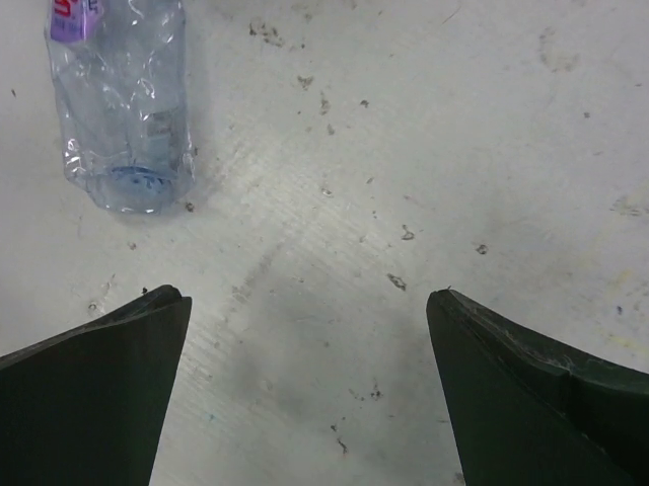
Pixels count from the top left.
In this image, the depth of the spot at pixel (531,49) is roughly 23.0 cm.
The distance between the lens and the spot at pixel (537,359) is 8.6 cm.
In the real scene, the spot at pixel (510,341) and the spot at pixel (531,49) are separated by 19.3 cm, point to point.
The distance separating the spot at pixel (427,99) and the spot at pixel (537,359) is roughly 17.1 cm.
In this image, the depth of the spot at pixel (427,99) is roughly 22.6 cm.
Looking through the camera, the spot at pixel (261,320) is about 21.4 cm away.
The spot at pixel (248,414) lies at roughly 20.8 cm from the camera.
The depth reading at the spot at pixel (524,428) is 8.5 cm.
